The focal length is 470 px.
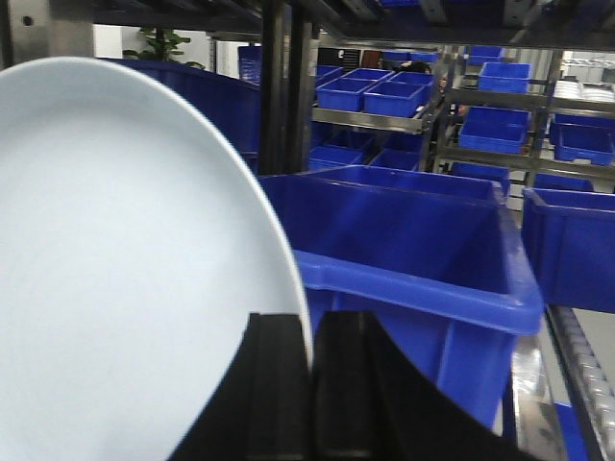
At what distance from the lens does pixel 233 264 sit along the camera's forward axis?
0.140 m

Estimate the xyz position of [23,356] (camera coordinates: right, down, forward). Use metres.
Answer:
(-0.098, 0.049, 0.166)

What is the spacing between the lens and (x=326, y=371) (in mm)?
91

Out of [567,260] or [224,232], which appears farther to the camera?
[567,260]

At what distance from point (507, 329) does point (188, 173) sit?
184 millimetres

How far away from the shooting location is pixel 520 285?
0.876 feet

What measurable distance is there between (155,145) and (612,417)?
1.695 feet

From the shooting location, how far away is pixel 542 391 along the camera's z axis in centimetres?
46.5

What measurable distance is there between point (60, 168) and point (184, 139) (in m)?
0.048

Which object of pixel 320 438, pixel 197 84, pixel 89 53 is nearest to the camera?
pixel 320 438

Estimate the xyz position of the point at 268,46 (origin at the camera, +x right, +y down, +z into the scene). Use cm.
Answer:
(-7.0, -30.8, 87.2)

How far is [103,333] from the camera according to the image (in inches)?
6.26

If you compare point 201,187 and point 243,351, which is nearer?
point 243,351

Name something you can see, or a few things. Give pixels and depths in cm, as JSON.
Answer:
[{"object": "plate", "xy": [126, 270], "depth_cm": 15.4}, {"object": "blue crate", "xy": [413, 260], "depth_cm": 72.2}]

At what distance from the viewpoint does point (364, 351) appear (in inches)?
3.75

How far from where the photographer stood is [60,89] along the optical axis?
0.142 metres

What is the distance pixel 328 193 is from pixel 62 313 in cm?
62.1

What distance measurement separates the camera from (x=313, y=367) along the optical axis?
9.7 cm
